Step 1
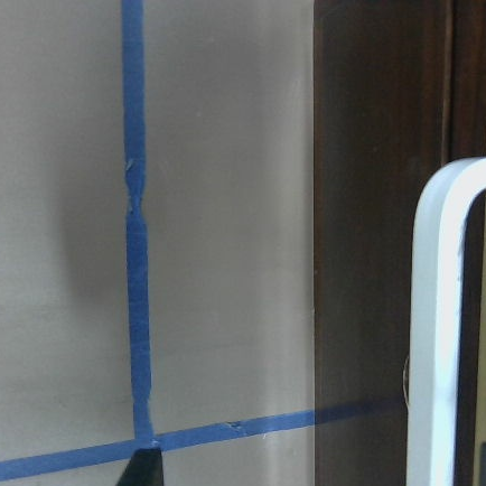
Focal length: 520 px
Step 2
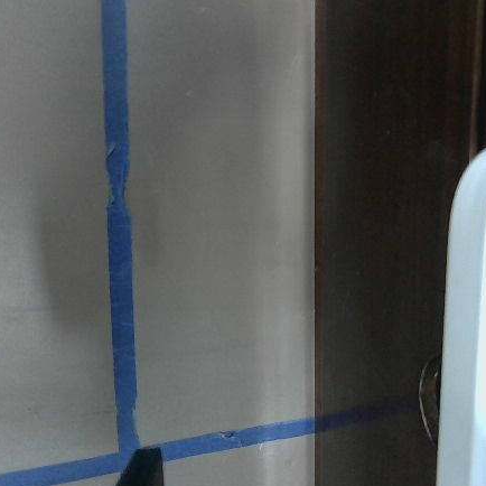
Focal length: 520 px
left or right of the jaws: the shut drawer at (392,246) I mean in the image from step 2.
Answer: Right
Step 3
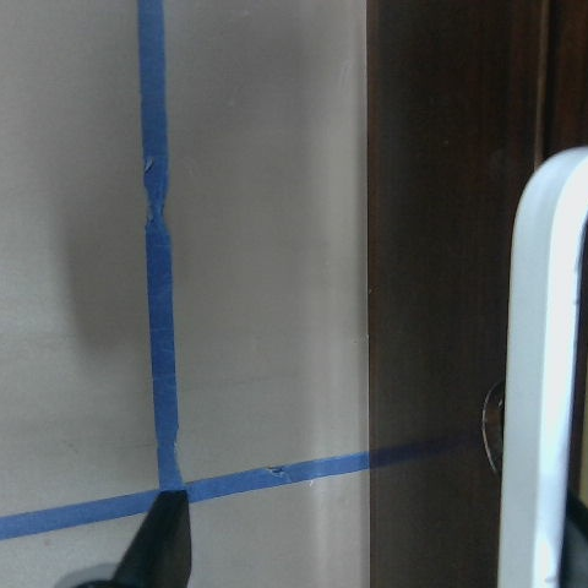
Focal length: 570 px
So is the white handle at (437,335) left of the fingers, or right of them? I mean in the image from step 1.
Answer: Right
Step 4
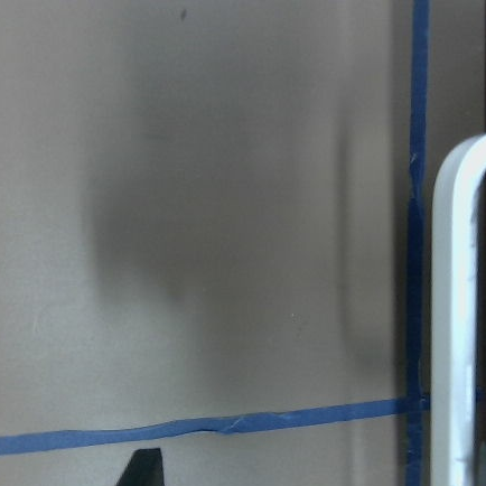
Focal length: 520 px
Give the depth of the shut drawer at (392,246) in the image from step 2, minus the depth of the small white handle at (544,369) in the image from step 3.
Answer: 65 millimetres
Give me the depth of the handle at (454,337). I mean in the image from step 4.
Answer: About 193 millimetres
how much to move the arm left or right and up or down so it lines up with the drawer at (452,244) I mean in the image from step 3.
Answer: Right by 36 millimetres, up by 71 millimetres
